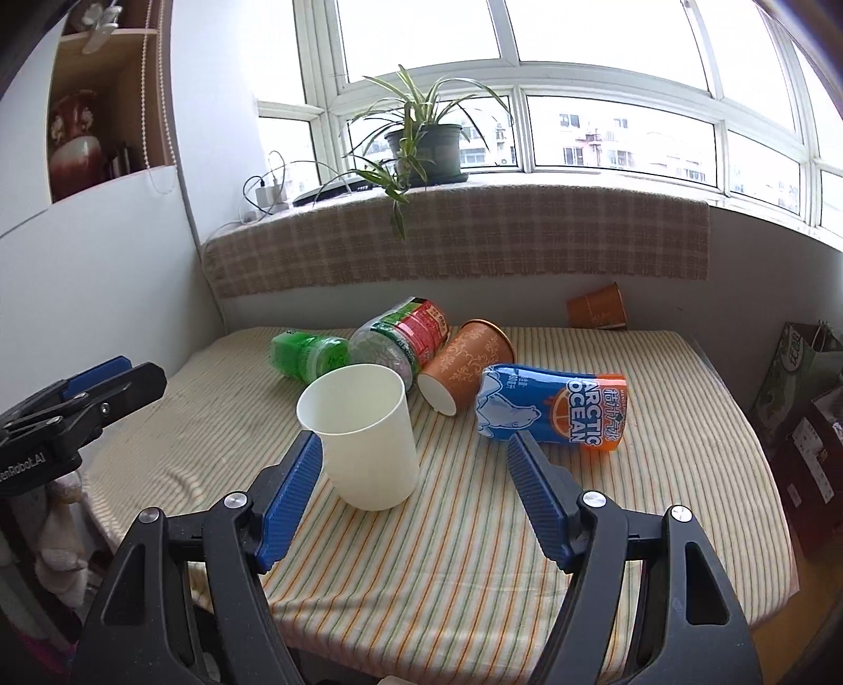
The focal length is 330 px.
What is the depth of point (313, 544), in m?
0.205
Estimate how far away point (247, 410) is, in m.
0.361
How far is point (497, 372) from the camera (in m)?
0.258
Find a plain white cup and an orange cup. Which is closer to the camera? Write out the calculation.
Plain white cup: at (355, 408), depth ≈ 24.2 cm
Orange cup: at (449, 381), depth ≈ 28.2 cm
Depths: 24.2 < 28.2
Answer: plain white cup
